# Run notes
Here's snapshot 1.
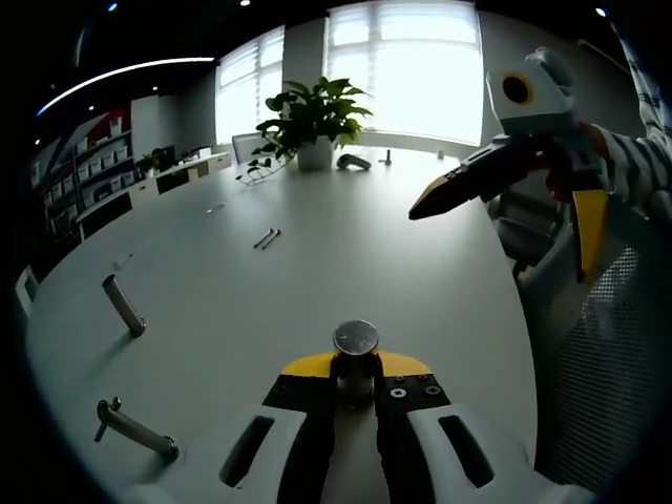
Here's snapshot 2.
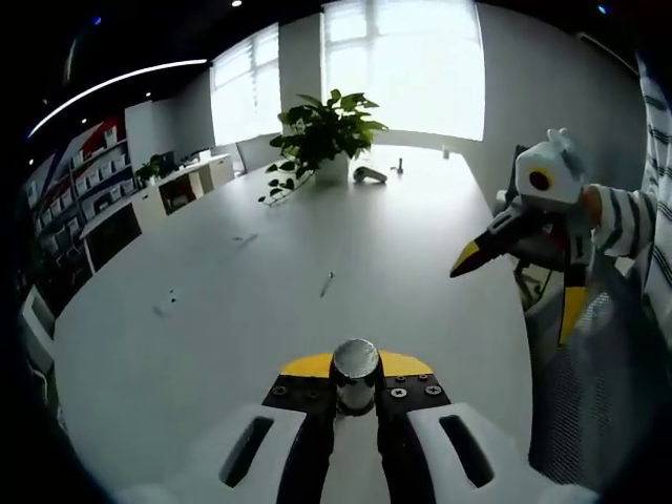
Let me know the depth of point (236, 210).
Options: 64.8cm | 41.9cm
64.8cm
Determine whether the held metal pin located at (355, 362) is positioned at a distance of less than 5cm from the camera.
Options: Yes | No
No
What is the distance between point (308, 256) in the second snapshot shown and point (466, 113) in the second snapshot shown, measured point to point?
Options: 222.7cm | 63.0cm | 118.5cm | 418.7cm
222.7cm
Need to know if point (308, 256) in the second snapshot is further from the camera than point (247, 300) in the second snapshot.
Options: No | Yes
Yes
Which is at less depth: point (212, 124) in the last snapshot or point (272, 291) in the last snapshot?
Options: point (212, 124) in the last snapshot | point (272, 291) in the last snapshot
point (272, 291) in the last snapshot
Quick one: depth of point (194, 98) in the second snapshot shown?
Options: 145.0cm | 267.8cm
267.8cm
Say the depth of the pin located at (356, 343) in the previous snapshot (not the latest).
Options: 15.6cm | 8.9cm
8.9cm
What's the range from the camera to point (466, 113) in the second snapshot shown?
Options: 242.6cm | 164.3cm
164.3cm
